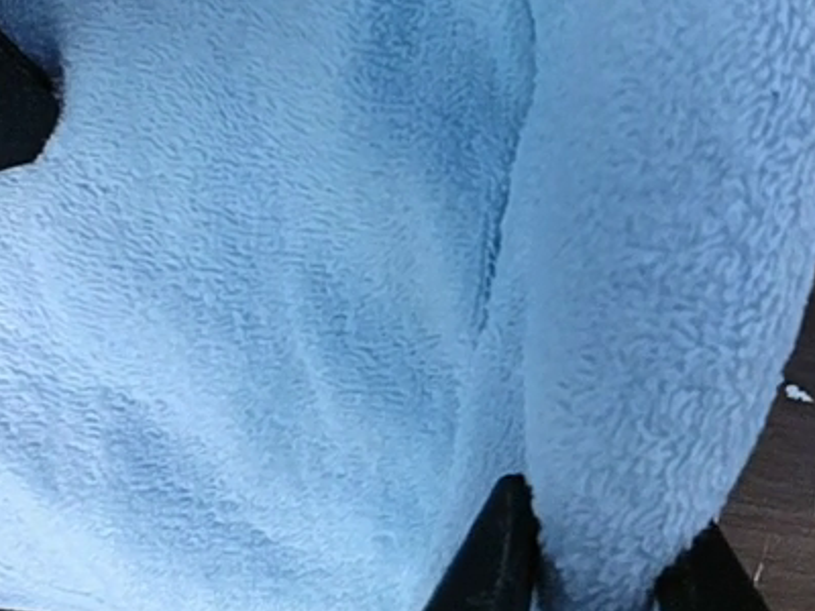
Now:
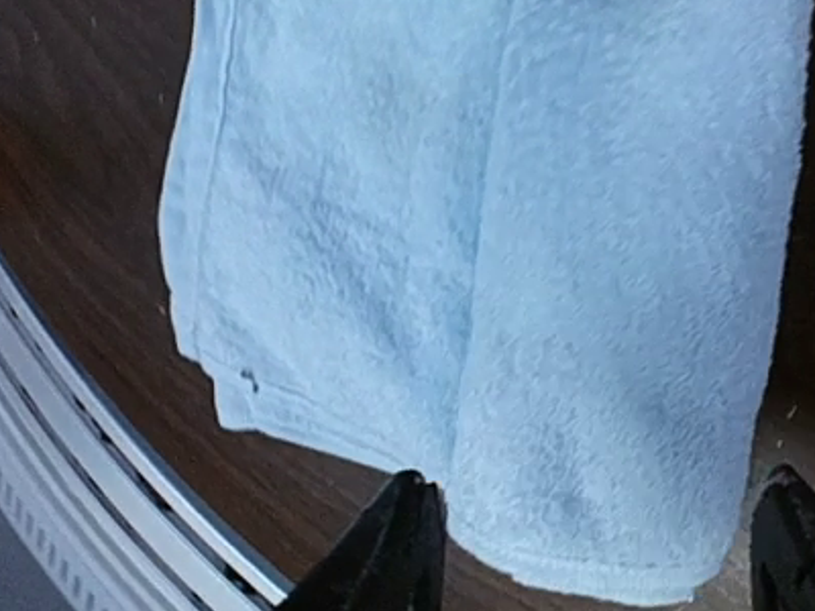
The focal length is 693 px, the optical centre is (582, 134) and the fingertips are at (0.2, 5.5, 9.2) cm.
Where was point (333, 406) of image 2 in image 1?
[31, 572]
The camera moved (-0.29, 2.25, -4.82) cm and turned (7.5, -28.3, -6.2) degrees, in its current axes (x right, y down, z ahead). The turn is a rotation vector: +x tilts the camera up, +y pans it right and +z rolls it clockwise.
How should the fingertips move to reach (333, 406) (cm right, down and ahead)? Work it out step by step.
Match in image 1: (31, 572)
Lens distortion: too large to triangulate
Depth ~ 18.2 cm
Right of the camera ~ -7.3 cm
Down from the camera ~ 7.9 cm
From the fingertips = (right, down, depth) - fingertips = (-7.3, 7.9, 18.2) - (0.2, 5.5, 9.2) = (-7.5, 2.4, 9.0) cm
Between the fingers? no
